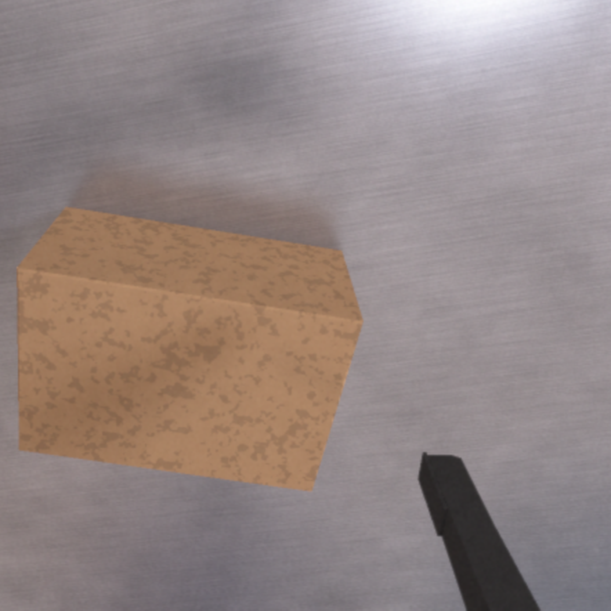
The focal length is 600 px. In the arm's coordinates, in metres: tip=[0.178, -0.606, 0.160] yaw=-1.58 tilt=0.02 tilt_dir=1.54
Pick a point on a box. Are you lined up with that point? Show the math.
Box: at (183, 349)
Spot straight below the gripper: (226, 202)
Error right in the picture ~ -0.014 m
Error up in the picture ~ -0.034 m
Picture right, in the arm's axes = (cos(yaw), sin(yaw)) = (cos(-1.58), sin(-1.58)) = (-0.009, -1.000)
Picture up, in the arm's axes = (-sin(yaw), cos(yaw)) = (1.000, -0.009)
Move = error right * picture right + error up * picture up = -0.014 * (-0.009, -1.000) + (-0.034) * (1.000, -0.009) = (-0.034, 0.014) m
Target = tip + move = (0.178, -0.606) + (-0.034, 0.014) = (0.144, -0.592) m
Length of the move = sqrt((-0.034)**2 + 0.014**2) = 0.037 m
Lined up (within 0.02 m)? 0.037 >= 0.02, so no
